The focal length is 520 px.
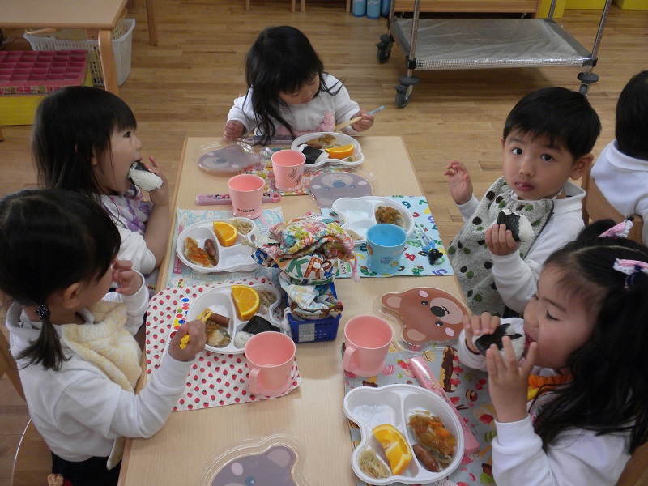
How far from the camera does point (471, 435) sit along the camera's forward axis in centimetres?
90

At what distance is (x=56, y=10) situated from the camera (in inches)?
95.6

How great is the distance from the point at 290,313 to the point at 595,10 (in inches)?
212

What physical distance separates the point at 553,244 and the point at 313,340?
647mm

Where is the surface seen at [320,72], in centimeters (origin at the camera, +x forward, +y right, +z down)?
(178, -1, -59)

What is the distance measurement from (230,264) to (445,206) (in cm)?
169

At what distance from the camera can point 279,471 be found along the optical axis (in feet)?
2.76

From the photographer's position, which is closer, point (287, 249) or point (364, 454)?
point (364, 454)

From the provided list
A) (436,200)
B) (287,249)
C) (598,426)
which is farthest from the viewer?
(436,200)

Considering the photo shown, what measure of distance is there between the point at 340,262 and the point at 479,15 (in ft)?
13.6

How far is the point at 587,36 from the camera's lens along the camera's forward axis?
4.48m

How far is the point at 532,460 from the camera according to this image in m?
0.80

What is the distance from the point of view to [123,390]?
922 millimetres

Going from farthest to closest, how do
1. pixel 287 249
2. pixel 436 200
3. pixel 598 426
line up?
1. pixel 436 200
2. pixel 287 249
3. pixel 598 426

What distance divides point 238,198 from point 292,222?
0.30 metres

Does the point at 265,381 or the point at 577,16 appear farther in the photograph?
the point at 577,16

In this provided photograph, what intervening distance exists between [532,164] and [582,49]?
2.82 meters

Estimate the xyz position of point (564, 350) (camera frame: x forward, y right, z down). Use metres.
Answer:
(0.85, 0.40, 0.18)

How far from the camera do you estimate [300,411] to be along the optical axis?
93 cm

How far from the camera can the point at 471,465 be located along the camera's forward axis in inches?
34.3

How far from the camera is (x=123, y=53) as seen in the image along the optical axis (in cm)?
350

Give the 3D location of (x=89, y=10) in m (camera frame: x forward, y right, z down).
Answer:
(2.48, -1.12, -1.12)

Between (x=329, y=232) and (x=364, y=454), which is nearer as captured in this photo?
(x=364, y=454)
